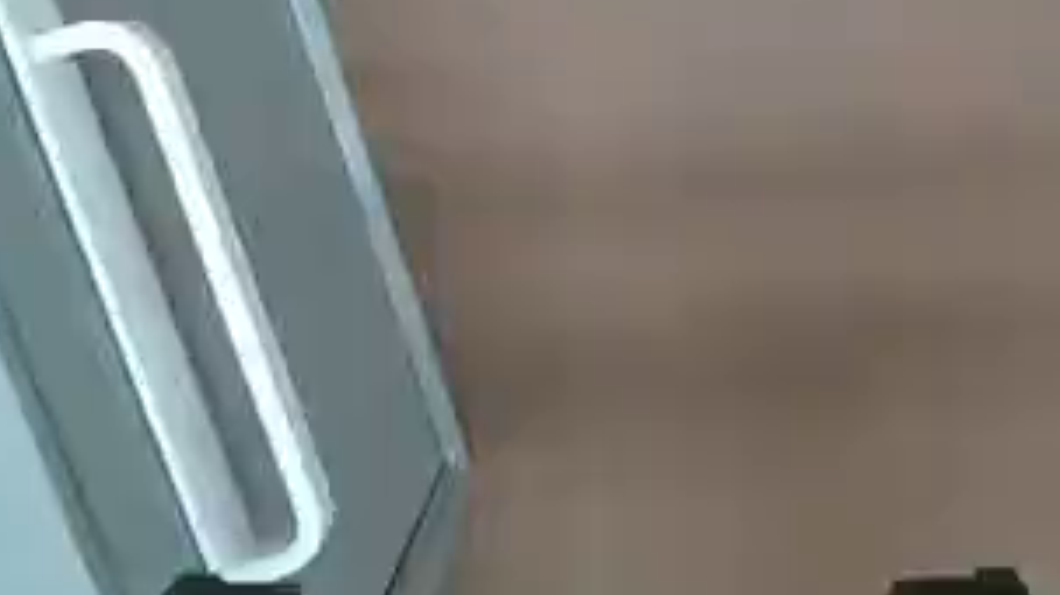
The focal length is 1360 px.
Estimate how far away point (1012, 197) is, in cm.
63.2
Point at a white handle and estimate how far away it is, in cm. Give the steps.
Position in the image: (36, 36)
Edge pixels: (94, 289), (235, 236)
Size in the image = sqrt((235 - 94)^2 + (289 - 236)^2) = 151 px
Actual size: about 3.9 cm
Depth = focal length * actual size / size in the image = 1360 * 3.9 / 151 = 35.1 cm
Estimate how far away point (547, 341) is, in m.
0.65
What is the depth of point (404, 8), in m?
0.62
